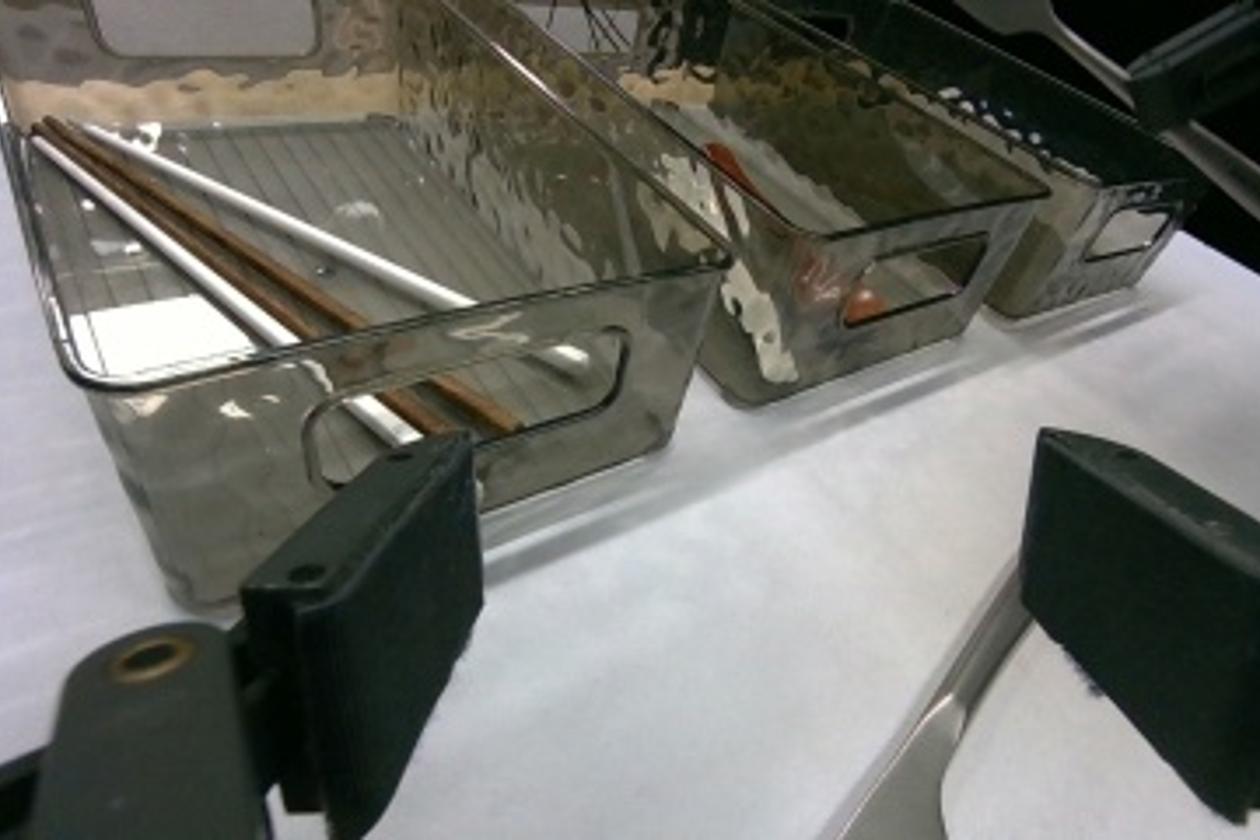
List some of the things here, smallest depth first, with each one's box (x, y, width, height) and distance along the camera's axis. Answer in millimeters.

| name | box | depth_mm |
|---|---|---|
| white chopstick | [32, 136, 388, 312] | 230 |
| transparent gray plastic bin | [444, 0, 602, 406] | 265 |
| white chopstick | [77, 122, 511, 252] | 271 |
| brown chopstick | [35, 119, 487, 315] | 279 |
| transparent gray plastic bin | [756, 0, 452, 318] | 349 |

